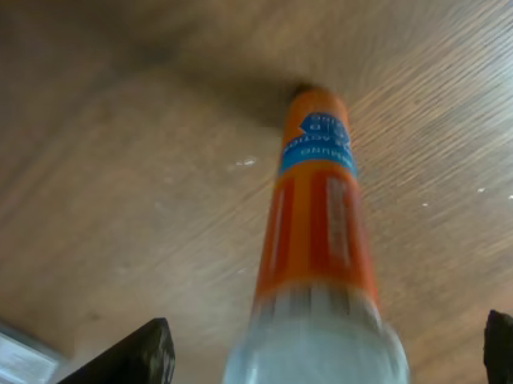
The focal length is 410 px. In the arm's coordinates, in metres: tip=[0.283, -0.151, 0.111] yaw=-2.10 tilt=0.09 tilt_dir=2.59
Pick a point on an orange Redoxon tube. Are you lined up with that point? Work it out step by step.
Orange Redoxon tube: pixel (314, 248)
Where the gripper would land: (314, 143)
Error right in the image ≈ 0.001 m
Error up in the image ≈ 0.020 m (measured in the arm's xy plane; from this camera angle, the point appears below the landing spot)
Image right, in the arm's axes = (cos(yaw), sin(yaw)) = (cos(-2.10), sin(-2.10)) = (-0.505, -0.863)
Image up, in the arm's axes = (-sin(yaw), cos(yaw)) = (0.863, -0.505)
Move = error right × image right + error up × image up = 0.001 × (-0.505, -0.863) + 0.020 × (0.863, -0.505) = (0.017, -0.011) m
Goal = tip + move = (0.283, -0.151) + (0.017, -0.011) = (0.300, -0.162) m
Length of the move = √(0.017² + (-0.011)²) = 0.02025 m
Lined up (within 0.02 m)? 0.02025 ≥ 0.02, so no
